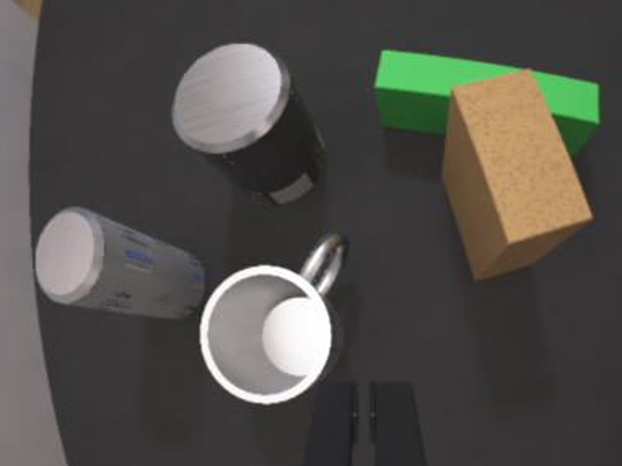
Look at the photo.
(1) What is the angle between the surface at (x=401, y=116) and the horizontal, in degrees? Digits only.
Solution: 90
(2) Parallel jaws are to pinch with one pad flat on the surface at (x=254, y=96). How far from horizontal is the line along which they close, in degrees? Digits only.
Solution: 90
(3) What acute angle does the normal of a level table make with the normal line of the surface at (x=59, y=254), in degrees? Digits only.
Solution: 0
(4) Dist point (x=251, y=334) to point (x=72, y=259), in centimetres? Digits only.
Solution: 13.3
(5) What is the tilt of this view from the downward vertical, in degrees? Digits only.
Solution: 19
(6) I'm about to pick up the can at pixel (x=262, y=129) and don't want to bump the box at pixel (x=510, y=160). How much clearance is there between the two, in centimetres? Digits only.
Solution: 8.7
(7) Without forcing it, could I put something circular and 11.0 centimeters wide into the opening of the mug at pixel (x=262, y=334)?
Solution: No.
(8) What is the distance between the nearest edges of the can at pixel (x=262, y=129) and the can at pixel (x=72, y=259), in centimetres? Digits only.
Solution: 6.1
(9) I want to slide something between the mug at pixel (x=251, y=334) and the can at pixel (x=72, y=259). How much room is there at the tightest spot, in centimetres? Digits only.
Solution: 4.3
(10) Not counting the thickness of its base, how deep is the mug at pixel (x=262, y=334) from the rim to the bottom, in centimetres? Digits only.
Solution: 7.9
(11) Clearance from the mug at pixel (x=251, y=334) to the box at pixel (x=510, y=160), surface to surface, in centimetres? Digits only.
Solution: 7.3
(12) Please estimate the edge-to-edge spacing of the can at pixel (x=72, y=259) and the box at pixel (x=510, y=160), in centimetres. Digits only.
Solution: 18.9
